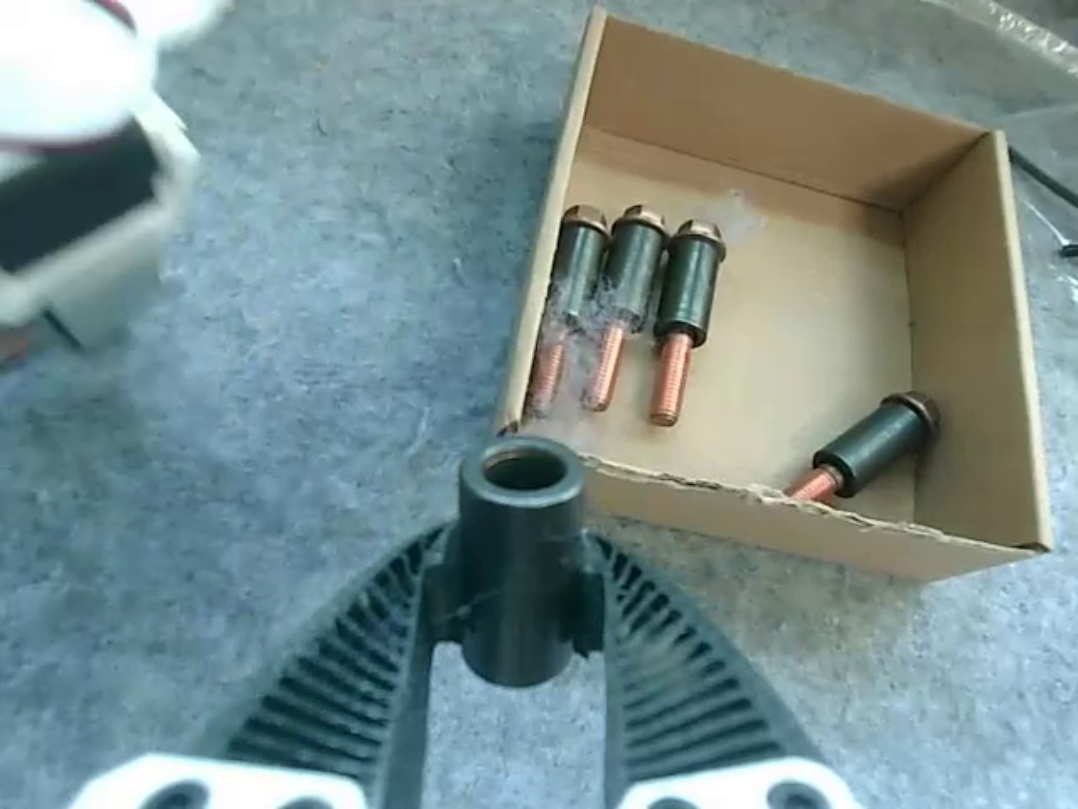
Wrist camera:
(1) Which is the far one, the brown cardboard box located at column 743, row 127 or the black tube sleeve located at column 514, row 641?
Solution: the brown cardboard box
